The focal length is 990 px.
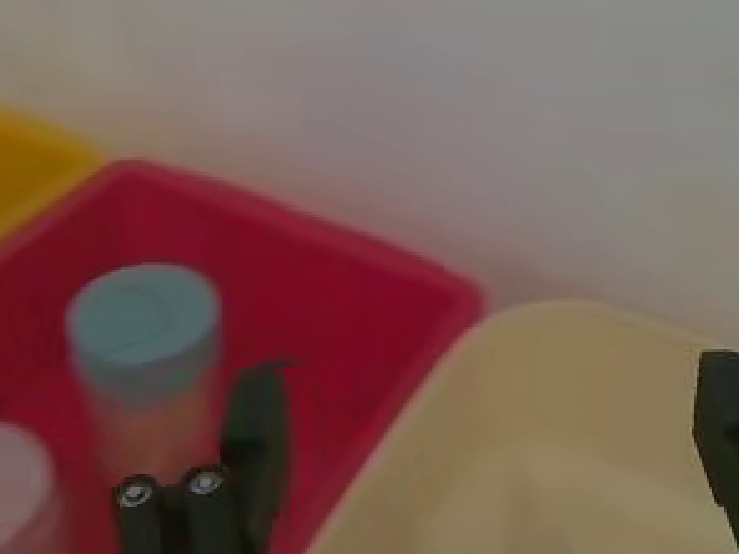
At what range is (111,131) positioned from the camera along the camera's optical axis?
518mm

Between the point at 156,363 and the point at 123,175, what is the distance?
119 mm

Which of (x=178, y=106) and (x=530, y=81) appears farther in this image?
(x=178, y=106)

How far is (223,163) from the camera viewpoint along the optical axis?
1.614 ft

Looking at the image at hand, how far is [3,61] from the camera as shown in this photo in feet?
1.720

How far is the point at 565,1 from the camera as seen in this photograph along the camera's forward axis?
13.96 inches

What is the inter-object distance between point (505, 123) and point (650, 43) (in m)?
0.075

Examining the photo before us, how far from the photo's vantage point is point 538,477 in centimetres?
40.2

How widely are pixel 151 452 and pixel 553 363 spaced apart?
153 millimetres

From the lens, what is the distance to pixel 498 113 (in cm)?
40.1

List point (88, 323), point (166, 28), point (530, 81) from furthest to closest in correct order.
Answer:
point (166, 28)
point (530, 81)
point (88, 323)

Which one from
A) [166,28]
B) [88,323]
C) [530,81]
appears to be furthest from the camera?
[166,28]

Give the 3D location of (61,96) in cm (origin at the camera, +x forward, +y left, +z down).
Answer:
(52.0, 16.1, -9.6)

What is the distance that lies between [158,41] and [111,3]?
0.029 m

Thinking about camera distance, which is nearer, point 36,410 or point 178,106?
point 36,410

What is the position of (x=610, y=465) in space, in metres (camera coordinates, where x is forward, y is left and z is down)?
(0.396, -0.097, 0.075)

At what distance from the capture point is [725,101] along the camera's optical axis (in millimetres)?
348

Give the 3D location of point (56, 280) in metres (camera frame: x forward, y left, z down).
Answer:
(0.404, 0.124, 0.000)

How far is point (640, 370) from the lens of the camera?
0.369m

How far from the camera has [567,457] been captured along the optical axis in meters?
0.403

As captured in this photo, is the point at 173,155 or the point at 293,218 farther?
the point at 173,155

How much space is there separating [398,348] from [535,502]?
0.266ft

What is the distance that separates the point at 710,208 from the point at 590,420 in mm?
97
